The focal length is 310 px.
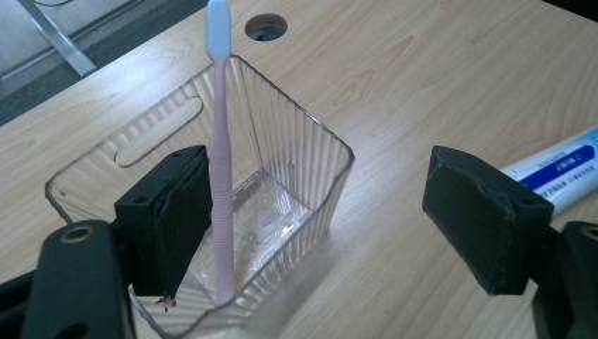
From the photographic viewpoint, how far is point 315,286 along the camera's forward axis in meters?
0.217

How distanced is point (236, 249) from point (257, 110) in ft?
0.355

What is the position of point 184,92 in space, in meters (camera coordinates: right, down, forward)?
(-0.060, -0.040, 0.158)

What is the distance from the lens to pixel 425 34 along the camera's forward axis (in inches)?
13.29

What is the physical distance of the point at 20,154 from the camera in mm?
279

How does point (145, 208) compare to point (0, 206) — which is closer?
point (145, 208)

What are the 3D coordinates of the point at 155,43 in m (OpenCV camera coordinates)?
(-0.163, -0.144, 0.346)

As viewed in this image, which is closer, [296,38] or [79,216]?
[79,216]

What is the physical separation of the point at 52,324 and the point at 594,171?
1.006 ft

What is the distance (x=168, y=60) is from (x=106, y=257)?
0.322 m

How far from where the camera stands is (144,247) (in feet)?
0.236

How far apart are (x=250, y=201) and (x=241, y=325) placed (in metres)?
0.091

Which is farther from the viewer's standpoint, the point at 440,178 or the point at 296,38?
the point at 296,38

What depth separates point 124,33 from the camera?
1.280 metres

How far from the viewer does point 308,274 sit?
221 millimetres

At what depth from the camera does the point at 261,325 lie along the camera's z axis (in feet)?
0.676

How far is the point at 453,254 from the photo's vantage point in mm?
224

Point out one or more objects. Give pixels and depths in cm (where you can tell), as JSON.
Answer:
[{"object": "clear cup", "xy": [296, 161]}, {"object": "pink toothbrush", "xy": [220, 185], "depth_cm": 18.1}]
